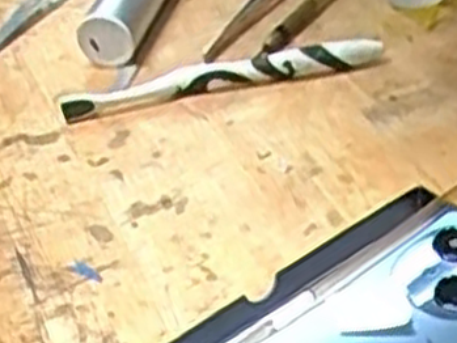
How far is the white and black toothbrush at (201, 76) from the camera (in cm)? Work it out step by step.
Edge pixels: (60, 108), (383, 46)
True span across the line of sight ~ 17.7 cm
Span in pixels = sqrt((383 - 60)**2 + (108 - 46)**2) = 329 px
Focal length ~ 990 px
Depth = focal length * true span / span in pixels = 990 * 17.7 / 329 = 53.3 cm
